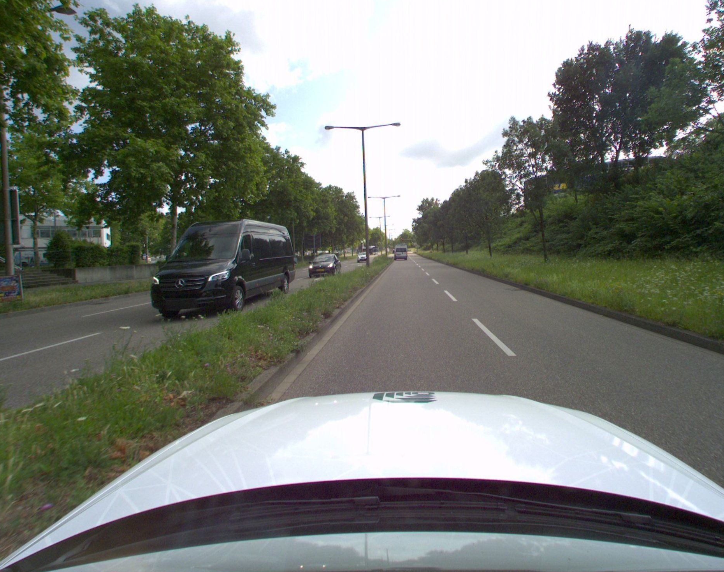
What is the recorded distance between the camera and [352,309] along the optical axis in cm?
1030

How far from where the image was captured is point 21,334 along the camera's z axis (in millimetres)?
9593

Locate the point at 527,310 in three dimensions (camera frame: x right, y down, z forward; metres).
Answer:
(4.18, 0.60, 9.17)

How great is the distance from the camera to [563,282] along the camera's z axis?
1150cm

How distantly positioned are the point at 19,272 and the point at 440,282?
2715 centimetres

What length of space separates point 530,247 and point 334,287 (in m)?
25.3

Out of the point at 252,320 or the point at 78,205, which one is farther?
the point at 78,205

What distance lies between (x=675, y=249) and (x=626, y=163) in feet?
43.9

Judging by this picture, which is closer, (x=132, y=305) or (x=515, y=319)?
(x=515, y=319)

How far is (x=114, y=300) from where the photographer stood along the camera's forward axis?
17494mm

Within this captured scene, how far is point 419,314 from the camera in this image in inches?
360

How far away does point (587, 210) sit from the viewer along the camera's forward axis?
23690 millimetres

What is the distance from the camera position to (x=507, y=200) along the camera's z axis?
21.9 m

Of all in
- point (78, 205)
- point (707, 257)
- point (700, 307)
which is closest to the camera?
point (700, 307)

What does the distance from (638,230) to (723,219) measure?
527 centimetres

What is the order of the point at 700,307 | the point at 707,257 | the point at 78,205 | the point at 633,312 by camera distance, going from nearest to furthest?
1. the point at 700,307
2. the point at 633,312
3. the point at 707,257
4. the point at 78,205

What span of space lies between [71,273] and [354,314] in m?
29.0

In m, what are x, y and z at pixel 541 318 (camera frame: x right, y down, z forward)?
(3.96, 0.70, 8.02)

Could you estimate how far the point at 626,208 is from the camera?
19299mm

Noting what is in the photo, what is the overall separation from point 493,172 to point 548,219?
10592 millimetres

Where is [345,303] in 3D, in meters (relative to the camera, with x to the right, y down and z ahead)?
(-0.38, 0.43, 10.30)

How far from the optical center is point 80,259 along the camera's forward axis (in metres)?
31.2
